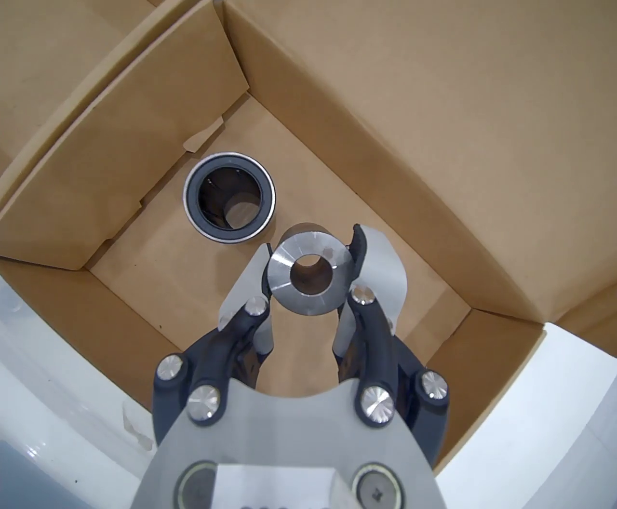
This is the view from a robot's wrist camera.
I'm wondering whether the black-rimmed bearing is less wide than 3 inches.

Yes

What's the straight distance from the steel bushing at pixel column 281, row 269 over to the box at pixel column 386, row 120? Tell me briefly.

They're about 4 inches apart.

